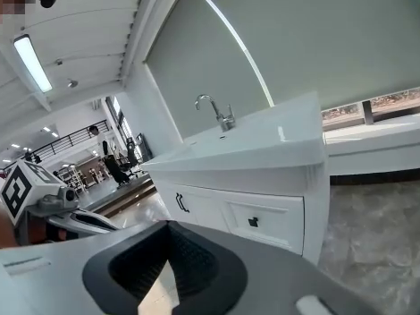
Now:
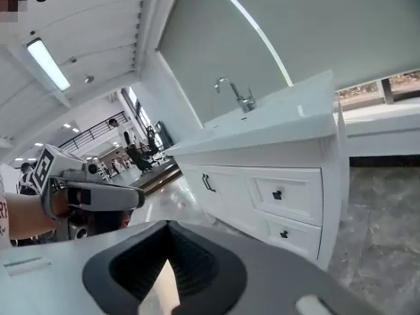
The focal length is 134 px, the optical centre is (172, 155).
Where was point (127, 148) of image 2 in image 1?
[104, 158]
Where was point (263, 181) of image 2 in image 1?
[238, 206]
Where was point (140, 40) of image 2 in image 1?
[129, 51]
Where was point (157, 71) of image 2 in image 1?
[143, 83]
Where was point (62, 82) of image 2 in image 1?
[44, 84]
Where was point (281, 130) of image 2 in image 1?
[262, 155]
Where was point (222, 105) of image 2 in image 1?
[202, 121]
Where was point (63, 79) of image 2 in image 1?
[45, 80]
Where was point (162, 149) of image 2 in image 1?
[141, 162]
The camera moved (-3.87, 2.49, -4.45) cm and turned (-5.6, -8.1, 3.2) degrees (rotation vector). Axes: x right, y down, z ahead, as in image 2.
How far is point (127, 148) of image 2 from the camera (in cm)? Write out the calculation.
Same point in image 1: (104, 158)
Lens distortion: small
Without the rotation = (104, 158) rotated by (5.6, 8.1, -3.2) degrees = (126, 148)
Shift in x = 126 − 127 = -1 px, too small to triangulate
Depth ≈ 342.2 cm
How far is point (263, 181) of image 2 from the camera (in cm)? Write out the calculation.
Same point in image 1: (238, 206)
Lens distortion: too large to triangulate
Depth ≈ 44.0 cm
